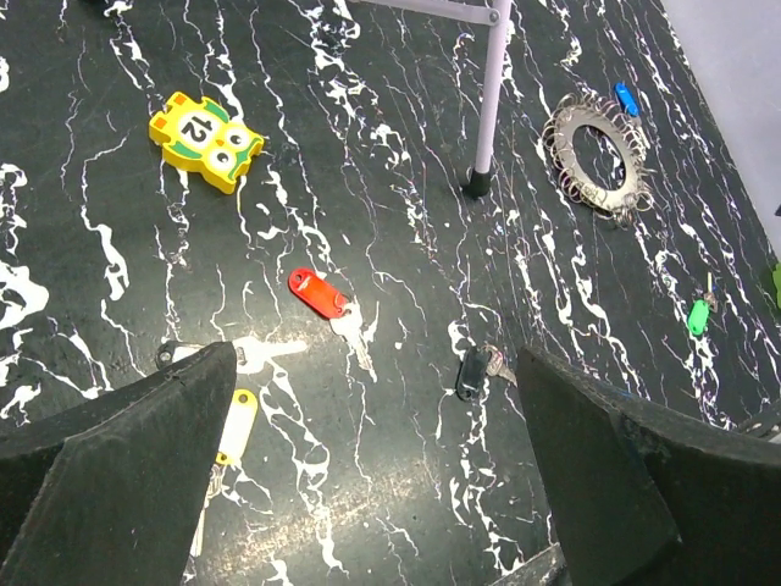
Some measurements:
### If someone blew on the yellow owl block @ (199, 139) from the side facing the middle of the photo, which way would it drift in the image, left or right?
left

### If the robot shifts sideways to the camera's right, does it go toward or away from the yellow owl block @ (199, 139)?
away from

